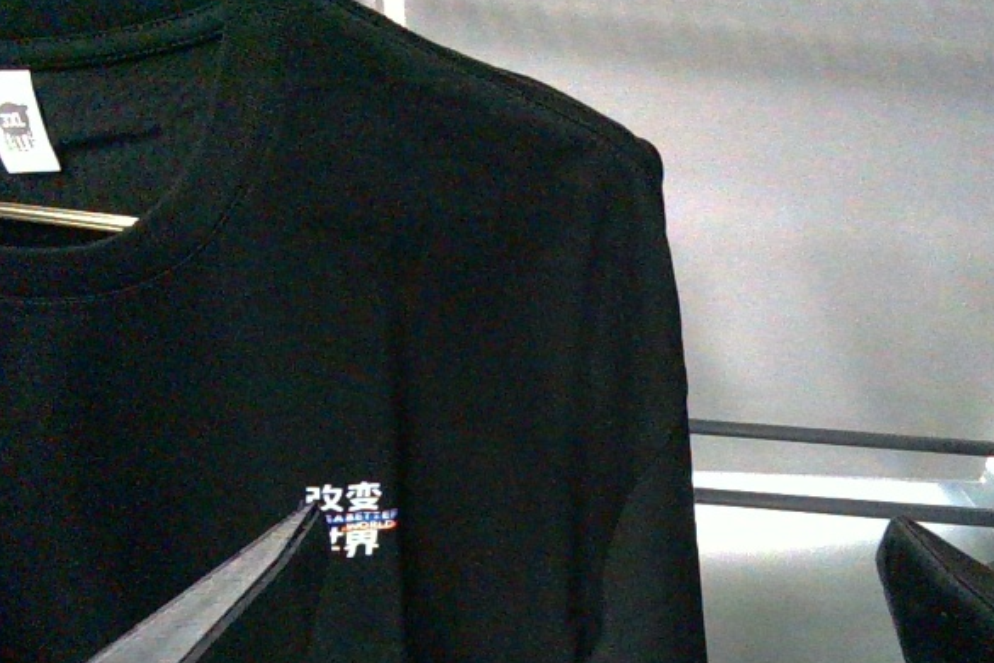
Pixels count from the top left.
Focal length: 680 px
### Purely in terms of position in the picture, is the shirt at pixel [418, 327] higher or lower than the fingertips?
higher

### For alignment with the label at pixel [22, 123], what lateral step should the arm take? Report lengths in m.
left: 0.188m

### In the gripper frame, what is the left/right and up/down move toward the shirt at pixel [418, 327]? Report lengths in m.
left: 0.054m and down: 0.035m

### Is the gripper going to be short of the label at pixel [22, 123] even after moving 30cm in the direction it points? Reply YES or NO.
NO

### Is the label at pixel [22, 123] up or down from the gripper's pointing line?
up

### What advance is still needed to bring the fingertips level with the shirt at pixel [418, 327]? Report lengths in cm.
around 16.4cm

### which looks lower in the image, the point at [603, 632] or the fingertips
the point at [603, 632]

